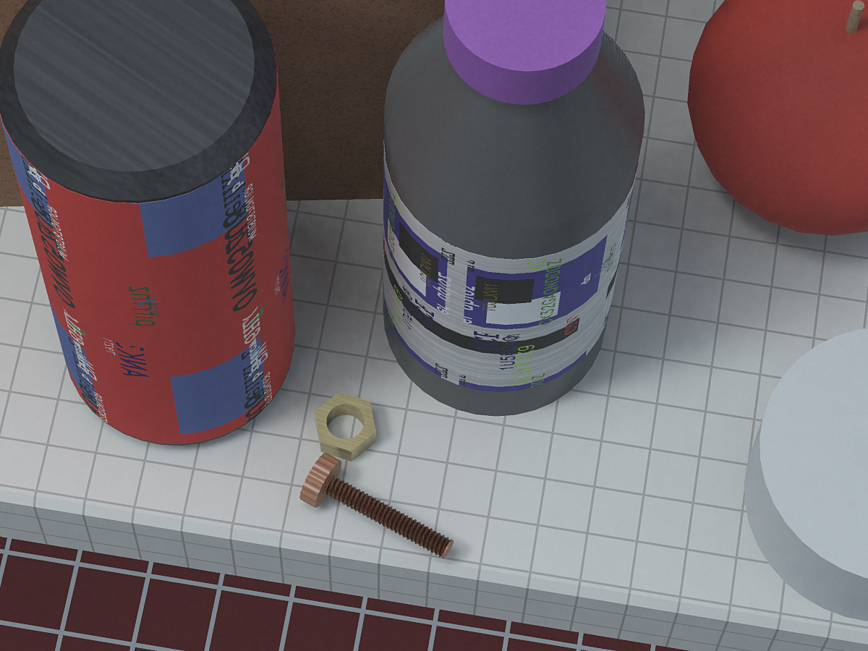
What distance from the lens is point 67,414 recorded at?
0.63m

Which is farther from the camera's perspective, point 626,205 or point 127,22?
point 626,205

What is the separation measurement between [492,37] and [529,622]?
0.594 ft

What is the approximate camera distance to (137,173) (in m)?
0.51

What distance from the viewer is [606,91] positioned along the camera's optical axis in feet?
1.75

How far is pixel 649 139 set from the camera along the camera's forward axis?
2.176 ft

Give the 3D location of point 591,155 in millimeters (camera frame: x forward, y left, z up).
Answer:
(537, -31, 33)

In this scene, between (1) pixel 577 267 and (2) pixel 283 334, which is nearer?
(1) pixel 577 267

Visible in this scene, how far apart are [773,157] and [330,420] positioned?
0.12 m

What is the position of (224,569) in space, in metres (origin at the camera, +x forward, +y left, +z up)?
(0.644, 0.049, -0.057)

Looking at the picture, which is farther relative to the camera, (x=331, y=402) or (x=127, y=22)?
(x=331, y=402)

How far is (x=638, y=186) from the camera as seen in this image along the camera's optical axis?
0.66 metres

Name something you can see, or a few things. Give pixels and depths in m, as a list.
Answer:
- can (155, 205): 0.513 m
- bolt (368, 505): 0.617 m

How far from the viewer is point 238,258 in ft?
1.80

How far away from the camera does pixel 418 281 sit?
584 millimetres

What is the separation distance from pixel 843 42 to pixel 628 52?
7.9cm

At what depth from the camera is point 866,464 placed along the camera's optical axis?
601 mm

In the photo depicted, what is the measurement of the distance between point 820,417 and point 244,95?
0.16m
